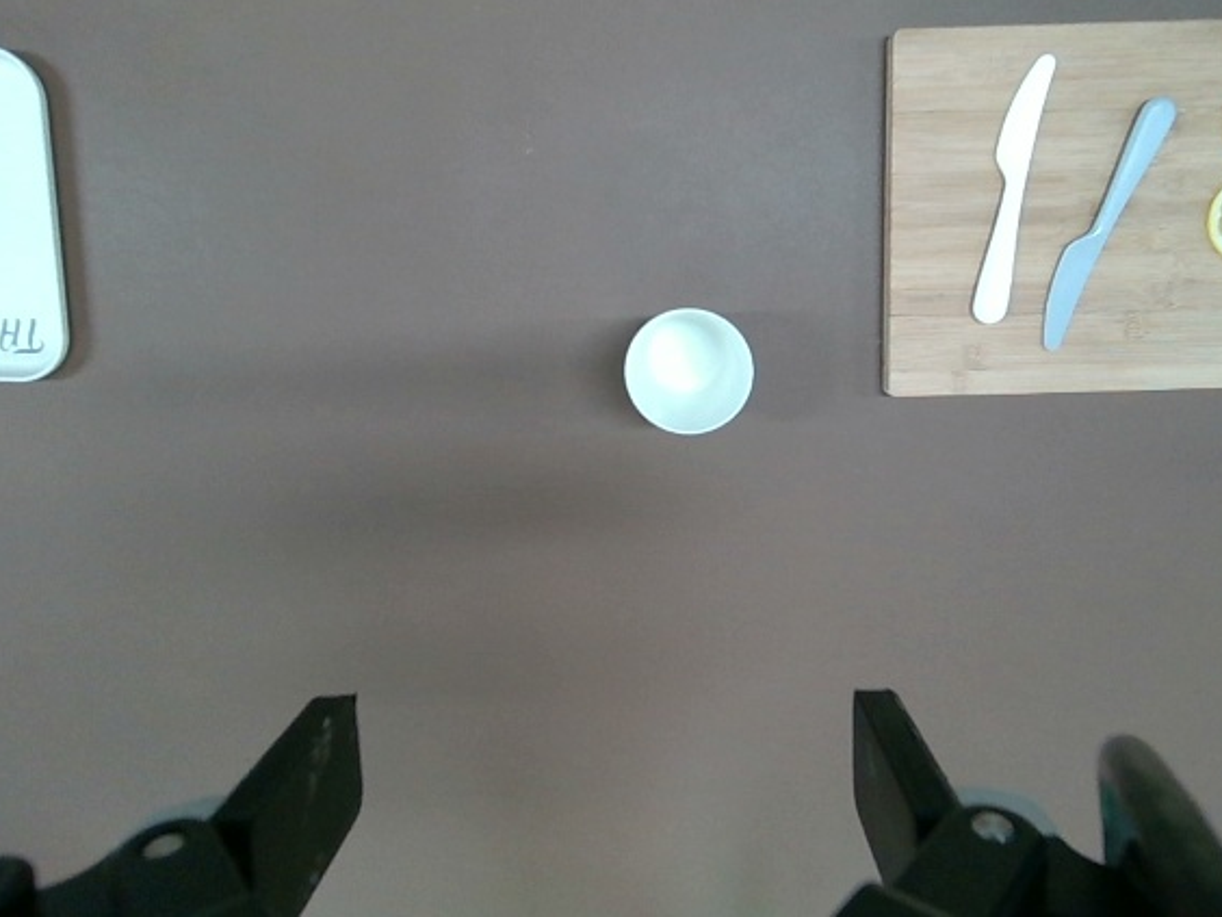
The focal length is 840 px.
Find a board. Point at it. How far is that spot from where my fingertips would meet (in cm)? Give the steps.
Where the fingertips would meet: at (605, 705), depth ≈ 16.4 cm
Board: at (950, 202), depth ≈ 54.8 cm
Ahead = object depth - fingertip depth = 54.8 - 16.4 = 38.4 cm
Right of the fingertips ≈ 20.0 cm
Down from the fingertips ≈ -18.9 cm
Straight-line distance = sqrt(ahead^2 + right^2 + down^2) = sqrt(38.4^2 + 20.0^2 + (-18.9)^2) = 47.2 cm
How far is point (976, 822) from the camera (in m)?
0.105
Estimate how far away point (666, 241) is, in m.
0.568
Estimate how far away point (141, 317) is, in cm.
57.7
